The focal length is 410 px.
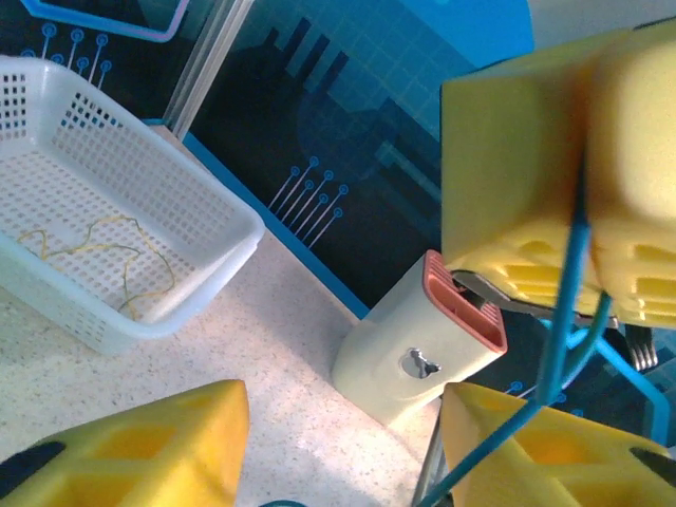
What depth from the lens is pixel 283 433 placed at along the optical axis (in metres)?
0.467

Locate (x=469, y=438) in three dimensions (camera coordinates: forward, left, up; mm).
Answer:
(75, -24, -34)

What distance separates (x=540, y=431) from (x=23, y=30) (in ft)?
2.185

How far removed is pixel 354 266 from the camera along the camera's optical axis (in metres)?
0.755

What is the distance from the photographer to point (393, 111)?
2.128ft

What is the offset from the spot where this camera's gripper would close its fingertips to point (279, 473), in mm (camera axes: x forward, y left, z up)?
(336, 63, -198)

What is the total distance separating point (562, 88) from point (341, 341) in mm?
618

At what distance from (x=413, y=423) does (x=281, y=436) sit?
0.234 metres

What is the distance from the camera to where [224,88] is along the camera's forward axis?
2.497 ft

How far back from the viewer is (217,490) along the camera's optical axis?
0.074 m

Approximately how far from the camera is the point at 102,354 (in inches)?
15.64

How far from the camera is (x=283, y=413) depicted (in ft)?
1.590

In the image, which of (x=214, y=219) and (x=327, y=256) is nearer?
(x=214, y=219)

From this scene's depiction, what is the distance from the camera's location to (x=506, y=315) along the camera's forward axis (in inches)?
26.16

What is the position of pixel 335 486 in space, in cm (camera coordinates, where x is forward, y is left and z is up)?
(45.8, 0.3, -26.2)

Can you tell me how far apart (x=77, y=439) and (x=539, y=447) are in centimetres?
7.7

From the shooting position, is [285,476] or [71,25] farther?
[71,25]

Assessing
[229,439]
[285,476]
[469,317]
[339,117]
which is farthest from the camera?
[339,117]

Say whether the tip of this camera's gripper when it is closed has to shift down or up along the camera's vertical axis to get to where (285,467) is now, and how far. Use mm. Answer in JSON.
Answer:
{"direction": "down", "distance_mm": 196}

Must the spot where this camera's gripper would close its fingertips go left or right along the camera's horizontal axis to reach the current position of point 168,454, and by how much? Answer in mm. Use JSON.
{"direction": "left", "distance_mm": 27}

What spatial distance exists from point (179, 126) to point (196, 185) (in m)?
0.333

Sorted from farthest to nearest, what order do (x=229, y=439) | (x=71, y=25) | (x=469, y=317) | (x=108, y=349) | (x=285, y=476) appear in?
(x=71, y=25)
(x=469, y=317)
(x=285, y=476)
(x=108, y=349)
(x=229, y=439)

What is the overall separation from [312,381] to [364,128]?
0.405 m

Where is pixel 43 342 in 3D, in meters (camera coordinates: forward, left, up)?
(0.380, 0.275, -0.084)

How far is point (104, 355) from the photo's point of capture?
1.328ft

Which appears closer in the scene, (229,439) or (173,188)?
(229,439)

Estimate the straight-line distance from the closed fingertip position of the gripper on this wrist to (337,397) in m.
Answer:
0.488
